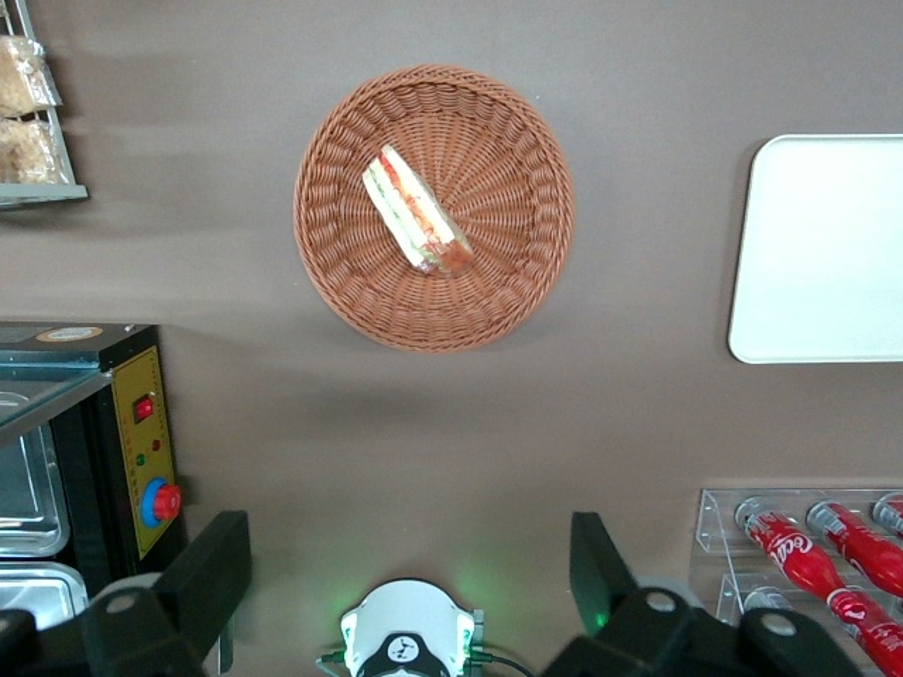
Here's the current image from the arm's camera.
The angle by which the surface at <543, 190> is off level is 48°.
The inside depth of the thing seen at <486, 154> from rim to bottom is 44 millimeters.
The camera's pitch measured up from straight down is 16°.
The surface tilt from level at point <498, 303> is 39°.
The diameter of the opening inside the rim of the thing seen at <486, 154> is 262 millimeters.
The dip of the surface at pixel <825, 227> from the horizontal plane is 1°.
